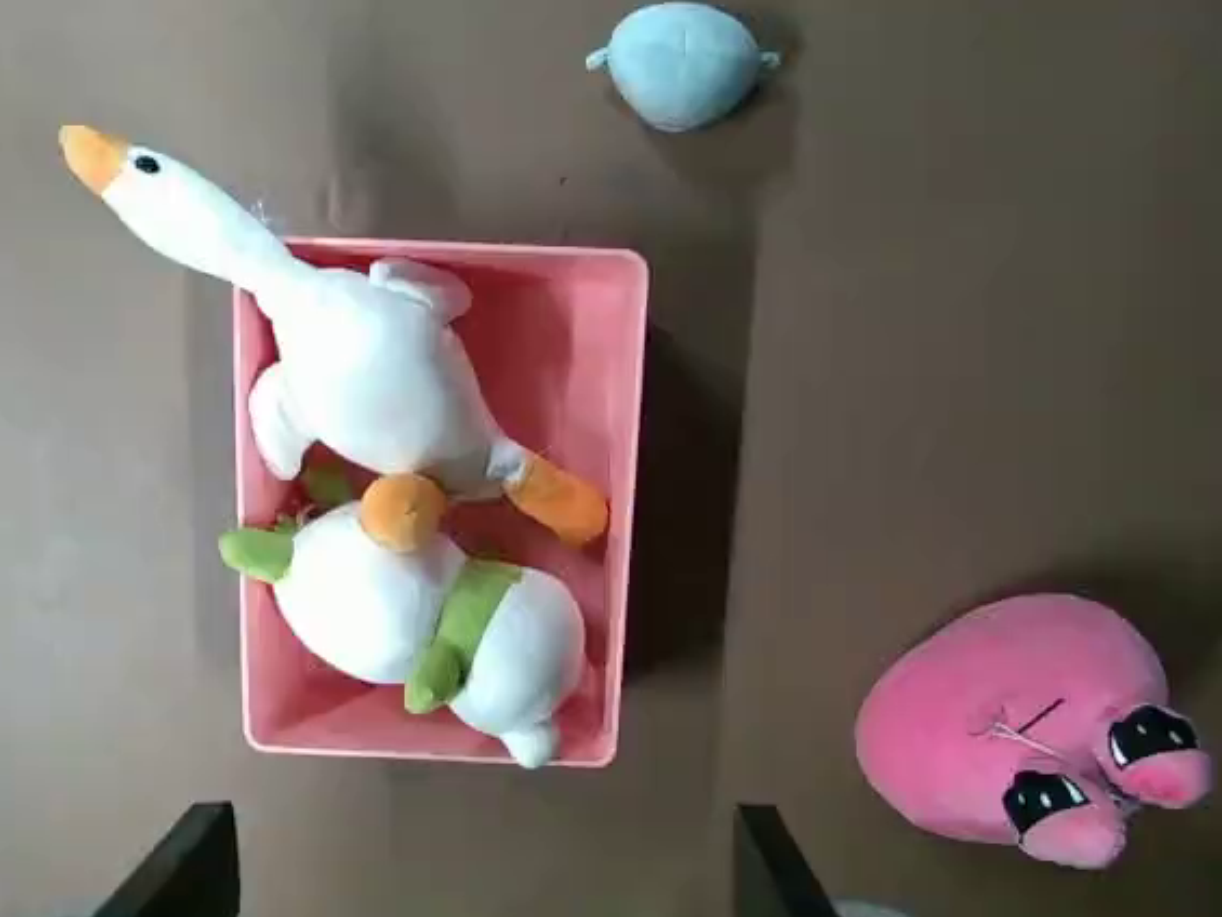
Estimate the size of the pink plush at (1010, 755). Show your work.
Actual size: about 18.1 cm
Endpoints: (915, 823), (1154, 654)
Size in the image = sqrt((1154 - 915)^2 + (823 - 654)^2) = 293 px
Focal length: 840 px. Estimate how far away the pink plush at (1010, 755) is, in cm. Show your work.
Depth = focal length * actual size / size in the image = 840 * 18.1 / 293 = 51.9 cm
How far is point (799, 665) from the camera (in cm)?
62.4
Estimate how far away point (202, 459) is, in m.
0.609
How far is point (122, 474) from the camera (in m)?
0.613
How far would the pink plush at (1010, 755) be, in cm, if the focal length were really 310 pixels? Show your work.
Depth = focal length * actual size / size in the image = 310 * 18.1 / 293 = 19.2 cm
